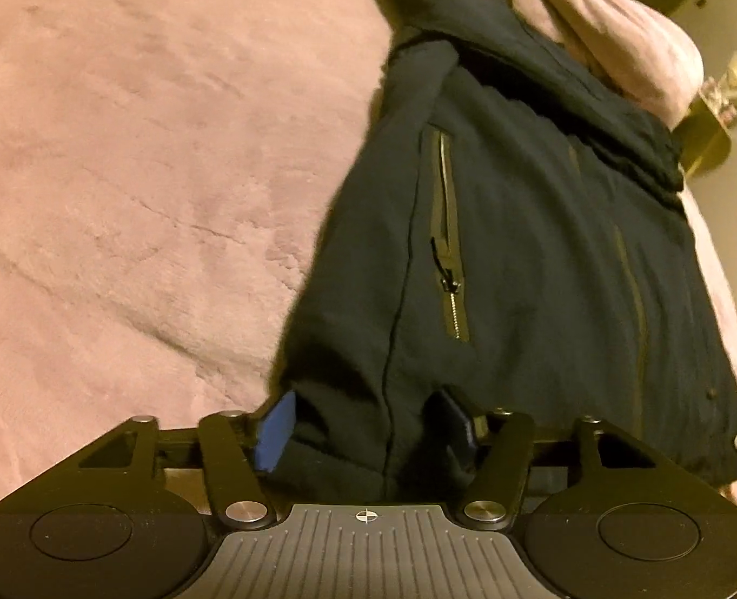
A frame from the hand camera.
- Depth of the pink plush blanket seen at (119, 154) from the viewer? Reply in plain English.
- 0.166 meters, roughly.
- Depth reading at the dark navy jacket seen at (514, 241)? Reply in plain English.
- The depth is 0.232 meters.
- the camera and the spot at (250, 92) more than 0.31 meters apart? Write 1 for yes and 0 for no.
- 0
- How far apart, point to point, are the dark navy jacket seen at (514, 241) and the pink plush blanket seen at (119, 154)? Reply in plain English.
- Looks like 0.229 meters.
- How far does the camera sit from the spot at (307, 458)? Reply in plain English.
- Roughly 0.126 meters from the viewpoint.
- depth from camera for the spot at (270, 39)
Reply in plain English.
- 0.256 meters, roughly.
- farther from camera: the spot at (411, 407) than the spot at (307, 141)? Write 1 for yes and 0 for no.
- 0
